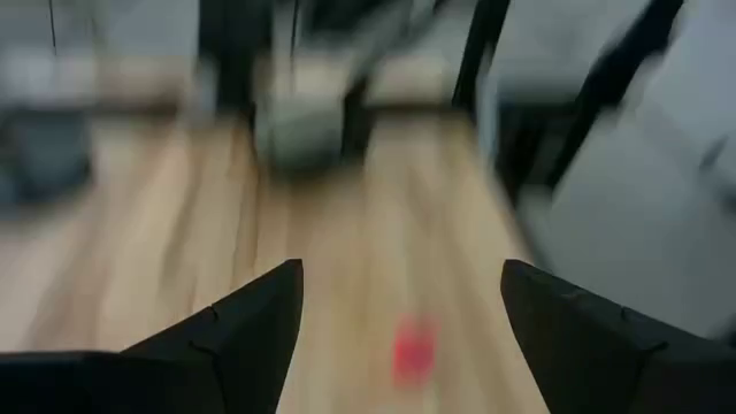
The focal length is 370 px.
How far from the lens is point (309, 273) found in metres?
0.370

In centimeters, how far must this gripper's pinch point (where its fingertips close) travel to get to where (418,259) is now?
28.3

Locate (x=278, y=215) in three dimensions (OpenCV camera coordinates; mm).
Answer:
(-102, 6, 411)

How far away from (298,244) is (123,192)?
0.213m

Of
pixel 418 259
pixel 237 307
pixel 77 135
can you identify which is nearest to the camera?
pixel 237 307

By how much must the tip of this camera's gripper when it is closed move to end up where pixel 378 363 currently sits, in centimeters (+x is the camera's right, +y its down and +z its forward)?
(-0.4, 11.3, 21.0)

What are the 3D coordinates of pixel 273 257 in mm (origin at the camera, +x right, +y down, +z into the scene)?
(-100, 47, 378)

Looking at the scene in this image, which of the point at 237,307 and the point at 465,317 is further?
the point at 465,317

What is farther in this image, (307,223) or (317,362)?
(307,223)

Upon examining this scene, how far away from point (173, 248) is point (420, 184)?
28.2 centimetres

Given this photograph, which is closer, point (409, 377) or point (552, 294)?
point (552, 294)

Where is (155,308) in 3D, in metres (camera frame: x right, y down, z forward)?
(-0.196, 0.089, 0.336)

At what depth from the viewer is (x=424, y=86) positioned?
0.593 m

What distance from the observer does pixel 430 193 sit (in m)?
0.447

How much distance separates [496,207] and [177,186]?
0.372 meters

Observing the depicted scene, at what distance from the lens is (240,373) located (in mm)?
66

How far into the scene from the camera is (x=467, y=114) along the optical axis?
55.5 centimetres

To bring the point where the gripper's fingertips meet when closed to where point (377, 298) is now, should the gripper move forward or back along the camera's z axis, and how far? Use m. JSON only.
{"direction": "forward", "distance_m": 0.248}

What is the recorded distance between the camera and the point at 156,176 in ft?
1.429

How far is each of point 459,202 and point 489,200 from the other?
0.125 ft

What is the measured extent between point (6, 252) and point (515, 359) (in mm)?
495

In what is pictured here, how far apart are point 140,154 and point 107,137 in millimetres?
62

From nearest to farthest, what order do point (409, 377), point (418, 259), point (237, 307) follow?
point (237, 307) → point (409, 377) → point (418, 259)

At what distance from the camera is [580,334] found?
0.238 ft

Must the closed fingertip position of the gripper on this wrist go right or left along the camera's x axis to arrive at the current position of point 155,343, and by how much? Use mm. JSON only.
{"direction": "left", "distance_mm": 45}

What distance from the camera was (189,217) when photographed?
15.80 inches

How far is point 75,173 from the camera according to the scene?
43.3 cm
